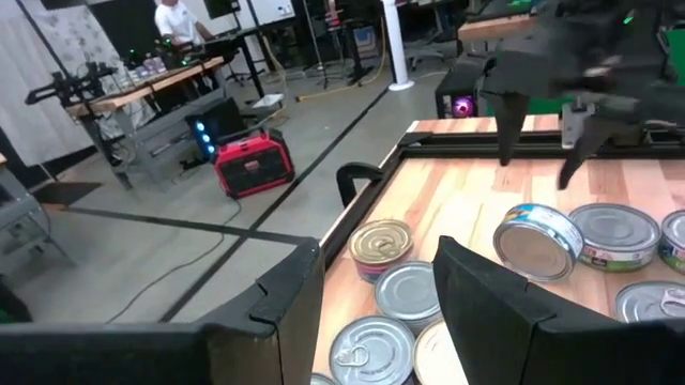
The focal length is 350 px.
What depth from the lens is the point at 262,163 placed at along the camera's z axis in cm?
253.9

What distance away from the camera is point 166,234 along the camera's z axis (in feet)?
8.076

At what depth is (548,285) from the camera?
1.262ft

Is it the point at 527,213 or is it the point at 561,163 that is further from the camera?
the point at 561,163

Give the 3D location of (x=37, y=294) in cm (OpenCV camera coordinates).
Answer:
(-199.1, 63.9, 221.6)

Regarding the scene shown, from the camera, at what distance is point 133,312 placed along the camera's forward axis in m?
1.836

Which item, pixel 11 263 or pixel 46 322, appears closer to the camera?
pixel 46 322

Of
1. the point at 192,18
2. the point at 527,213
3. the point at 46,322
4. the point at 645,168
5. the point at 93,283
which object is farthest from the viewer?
the point at 192,18

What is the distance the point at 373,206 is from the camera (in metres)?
0.603

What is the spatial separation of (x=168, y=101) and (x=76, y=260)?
173.2cm

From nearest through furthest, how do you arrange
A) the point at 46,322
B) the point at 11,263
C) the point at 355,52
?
the point at 46,322
the point at 11,263
the point at 355,52

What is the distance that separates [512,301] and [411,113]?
3304 millimetres

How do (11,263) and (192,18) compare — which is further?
(192,18)

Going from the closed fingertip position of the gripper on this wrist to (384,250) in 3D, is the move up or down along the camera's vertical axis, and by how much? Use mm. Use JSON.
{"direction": "down", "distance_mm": 51}

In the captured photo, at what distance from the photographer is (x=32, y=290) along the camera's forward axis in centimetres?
227.8

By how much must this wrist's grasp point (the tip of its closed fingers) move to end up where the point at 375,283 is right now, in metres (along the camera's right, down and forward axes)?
(0.024, 0.084, 0.298)

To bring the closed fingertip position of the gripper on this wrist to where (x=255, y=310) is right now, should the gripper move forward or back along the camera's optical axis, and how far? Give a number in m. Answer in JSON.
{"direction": "back", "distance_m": 0.047}

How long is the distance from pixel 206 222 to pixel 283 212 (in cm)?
60.2

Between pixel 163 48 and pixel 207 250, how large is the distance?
2332mm

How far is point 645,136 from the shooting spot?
0.535 metres

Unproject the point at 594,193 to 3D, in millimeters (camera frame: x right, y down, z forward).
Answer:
(357, -4, 493)

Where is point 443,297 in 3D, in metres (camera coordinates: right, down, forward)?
(0.027, 0.028, 0.095)

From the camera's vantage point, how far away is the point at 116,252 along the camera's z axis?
2.419 meters

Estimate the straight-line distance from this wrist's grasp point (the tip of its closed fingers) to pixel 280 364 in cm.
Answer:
5.4

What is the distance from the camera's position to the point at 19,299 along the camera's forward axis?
6.764 ft

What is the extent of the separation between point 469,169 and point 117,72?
343.5cm

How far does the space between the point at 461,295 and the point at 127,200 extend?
12.140 ft
